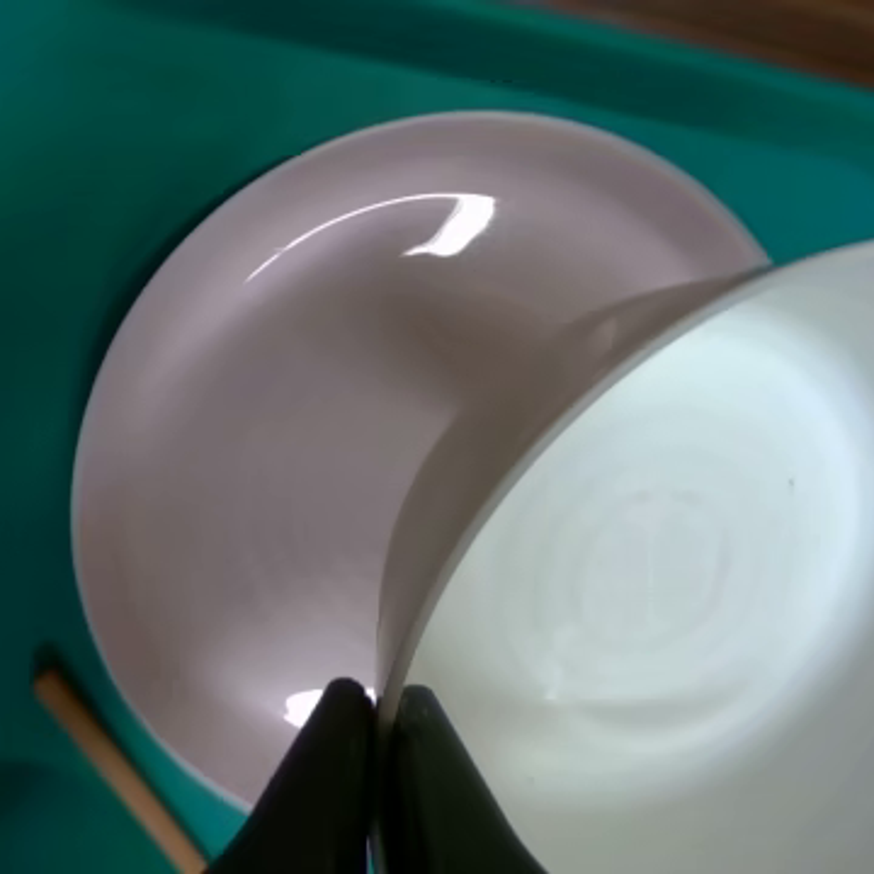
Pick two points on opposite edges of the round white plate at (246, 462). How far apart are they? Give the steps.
Actual size ≈ 16.3 cm
Opposite edges: (103, 657), (587, 129)
Apparent size = √((587 − 103)² + (657 − 129)²) = 716 px
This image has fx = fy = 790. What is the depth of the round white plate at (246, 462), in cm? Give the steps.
Depth = focal length × actual size / apparent size = 790 × 16.3 / 716 = 18.0 cm
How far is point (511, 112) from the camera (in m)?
0.174
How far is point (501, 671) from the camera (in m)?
0.131
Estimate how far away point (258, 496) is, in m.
0.196
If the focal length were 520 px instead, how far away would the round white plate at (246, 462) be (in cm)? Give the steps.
Depth = focal length × actual size / apparent size = 520 × 16.3 / 716 = 11.8 cm
